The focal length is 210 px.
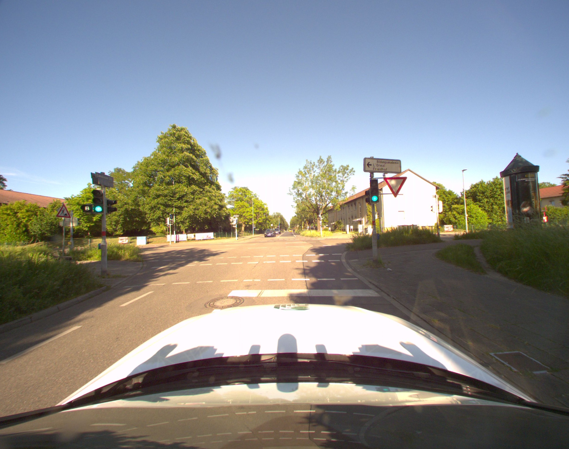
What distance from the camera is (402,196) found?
35.0 meters

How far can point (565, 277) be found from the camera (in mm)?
4086

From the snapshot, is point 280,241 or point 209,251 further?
point 280,241

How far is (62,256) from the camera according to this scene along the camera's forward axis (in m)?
11.3

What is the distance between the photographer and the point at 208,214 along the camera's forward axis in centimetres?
2767

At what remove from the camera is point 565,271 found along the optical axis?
4078 mm

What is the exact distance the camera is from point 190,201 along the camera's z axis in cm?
2829

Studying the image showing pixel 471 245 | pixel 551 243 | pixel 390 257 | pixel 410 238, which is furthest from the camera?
pixel 410 238

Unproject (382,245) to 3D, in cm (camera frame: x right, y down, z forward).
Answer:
(528, 125, 1201)

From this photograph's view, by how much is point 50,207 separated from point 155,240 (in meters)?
28.6

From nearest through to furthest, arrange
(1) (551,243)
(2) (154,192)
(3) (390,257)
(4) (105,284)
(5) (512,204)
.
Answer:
(1) (551,243)
(4) (105,284)
(3) (390,257)
(5) (512,204)
(2) (154,192)

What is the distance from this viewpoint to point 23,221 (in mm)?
29733

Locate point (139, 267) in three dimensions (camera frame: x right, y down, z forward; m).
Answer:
(-6.81, 2.00, 9.71)

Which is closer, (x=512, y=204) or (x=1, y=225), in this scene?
(x=512, y=204)

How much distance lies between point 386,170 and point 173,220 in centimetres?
2766

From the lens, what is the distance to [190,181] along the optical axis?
2909 cm

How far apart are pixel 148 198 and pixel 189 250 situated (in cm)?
1472

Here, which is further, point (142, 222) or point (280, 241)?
point (142, 222)

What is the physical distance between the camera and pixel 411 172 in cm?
3504

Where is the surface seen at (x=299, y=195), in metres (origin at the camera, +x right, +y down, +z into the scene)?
(1.87, -4.73, 37.22)

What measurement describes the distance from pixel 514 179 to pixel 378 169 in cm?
1266

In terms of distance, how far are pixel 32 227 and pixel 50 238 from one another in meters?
2.32

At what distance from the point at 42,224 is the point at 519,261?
47.0 metres
